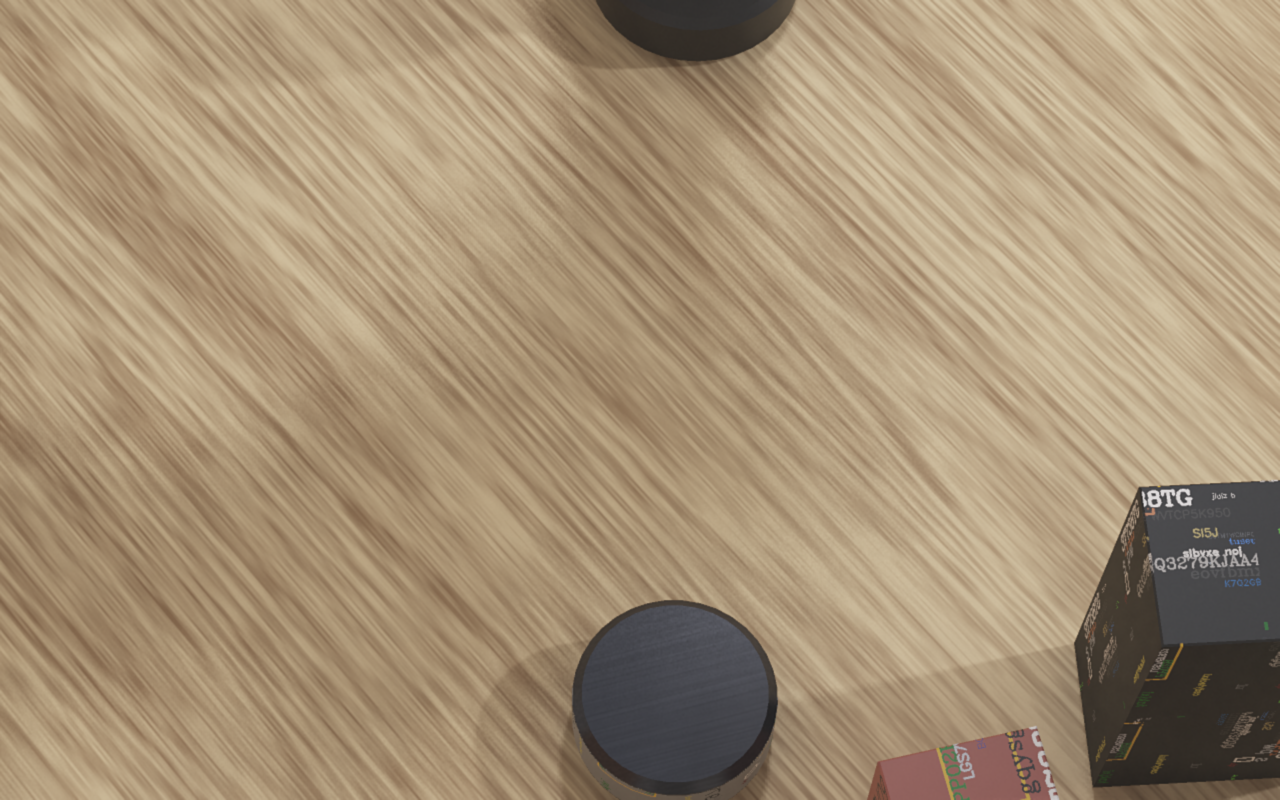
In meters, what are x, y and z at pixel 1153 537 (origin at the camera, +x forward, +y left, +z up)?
(1.134, -0.192, -0.051)

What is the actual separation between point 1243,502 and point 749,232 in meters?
0.318

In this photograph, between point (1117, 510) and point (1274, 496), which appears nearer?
point (1274, 496)

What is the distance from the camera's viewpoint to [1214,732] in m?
1.210

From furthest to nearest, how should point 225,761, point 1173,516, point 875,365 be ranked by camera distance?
point 875,365 > point 225,761 > point 1173,516

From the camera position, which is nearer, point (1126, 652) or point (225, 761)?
point (1126, 652)

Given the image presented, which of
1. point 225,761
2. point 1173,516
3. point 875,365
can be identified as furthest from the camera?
point 875,365

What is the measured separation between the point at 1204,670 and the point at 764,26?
41.1 cm

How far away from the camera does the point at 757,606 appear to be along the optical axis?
1.300 m

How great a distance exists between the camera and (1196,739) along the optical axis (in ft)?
3.993

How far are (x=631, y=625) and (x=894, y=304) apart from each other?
0.685 feet

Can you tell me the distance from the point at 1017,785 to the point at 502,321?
32.3 cm

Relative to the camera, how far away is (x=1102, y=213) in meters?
1.385

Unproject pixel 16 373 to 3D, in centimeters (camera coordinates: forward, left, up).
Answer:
(134.1, 27.6, 1.2)

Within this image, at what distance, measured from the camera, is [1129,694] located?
3.871ft

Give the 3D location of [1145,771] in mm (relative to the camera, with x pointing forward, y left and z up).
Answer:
(1251, -209, -153)

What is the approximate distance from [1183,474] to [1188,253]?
11.0cm

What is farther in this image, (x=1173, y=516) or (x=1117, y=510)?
(x=1117, y=510)

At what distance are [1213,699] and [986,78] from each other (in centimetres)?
36.4

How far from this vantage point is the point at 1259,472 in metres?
1.331

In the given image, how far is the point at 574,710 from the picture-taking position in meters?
1.246

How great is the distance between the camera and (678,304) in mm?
1361

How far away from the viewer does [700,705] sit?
4.080 ft
